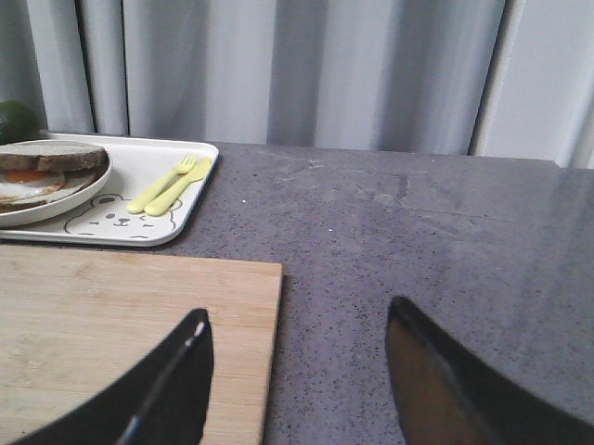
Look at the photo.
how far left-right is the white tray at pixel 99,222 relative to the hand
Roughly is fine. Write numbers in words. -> left twenty-two centimetres
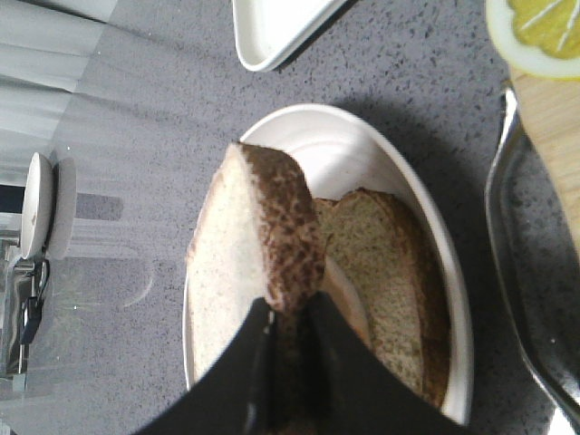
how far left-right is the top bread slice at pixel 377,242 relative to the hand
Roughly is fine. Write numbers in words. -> right three centimetres
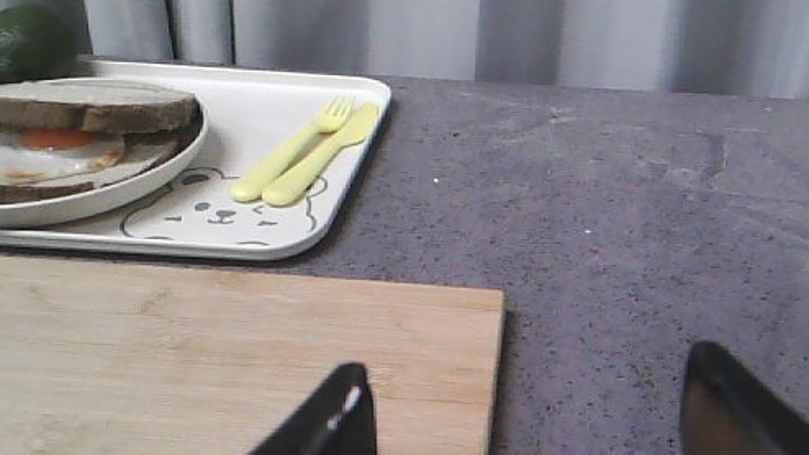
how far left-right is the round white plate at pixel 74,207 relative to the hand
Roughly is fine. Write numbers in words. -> left twenty-seven centimetres
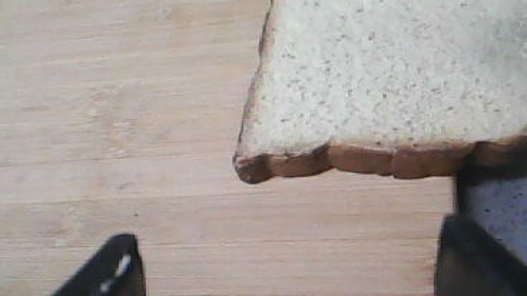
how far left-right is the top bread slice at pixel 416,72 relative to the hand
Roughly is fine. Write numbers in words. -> right five centimetres
